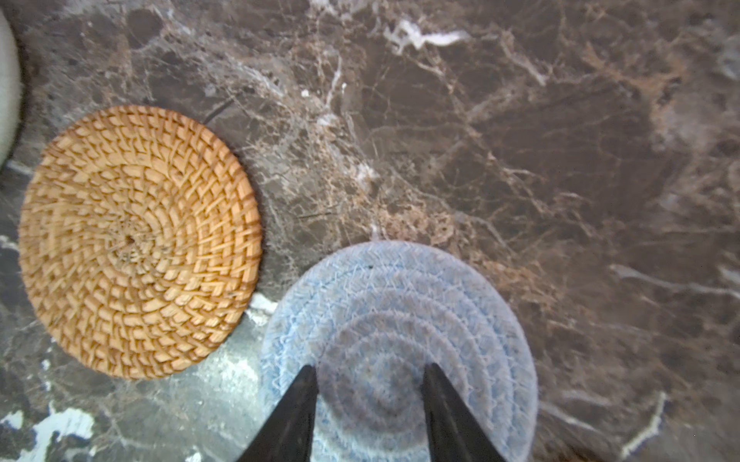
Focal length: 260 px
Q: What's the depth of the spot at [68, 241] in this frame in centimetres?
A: 11.0 cm
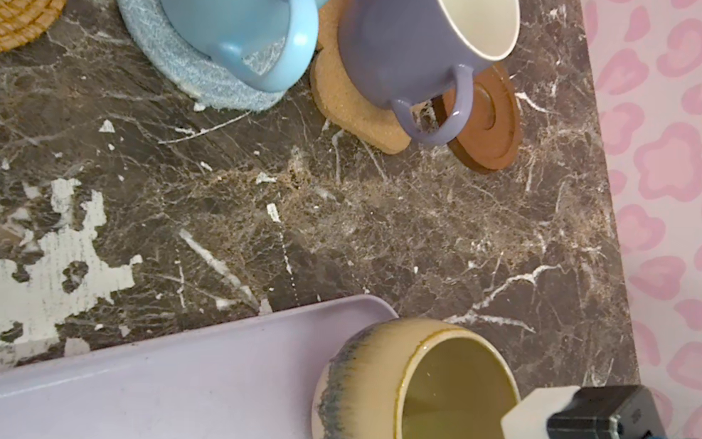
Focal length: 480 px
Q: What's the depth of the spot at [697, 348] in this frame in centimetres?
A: 58.5 cm
